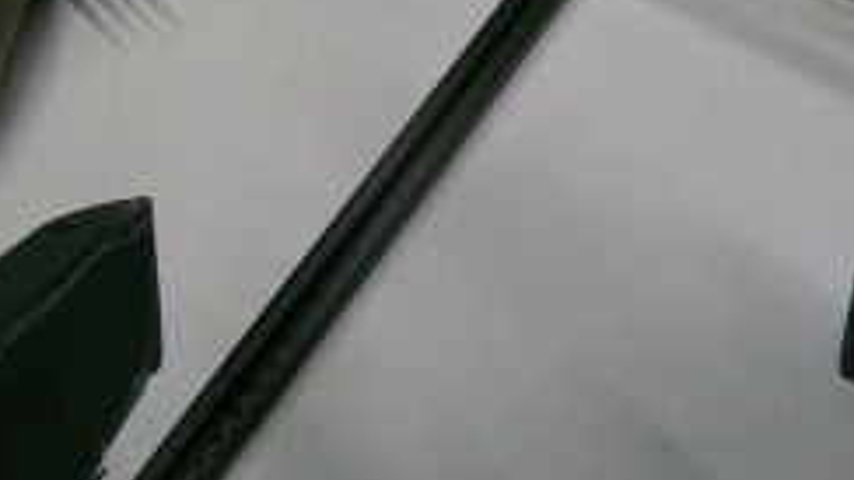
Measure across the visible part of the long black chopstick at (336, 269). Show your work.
True size ~ 1.1 cm
Endpoints: (312, 251), (357, 285)
Apparent size = sqrt((357 - 312)**2 + (285 - 251)**2) = 56 px
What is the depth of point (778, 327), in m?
0.132
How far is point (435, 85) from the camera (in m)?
0.178
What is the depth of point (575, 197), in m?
0.154
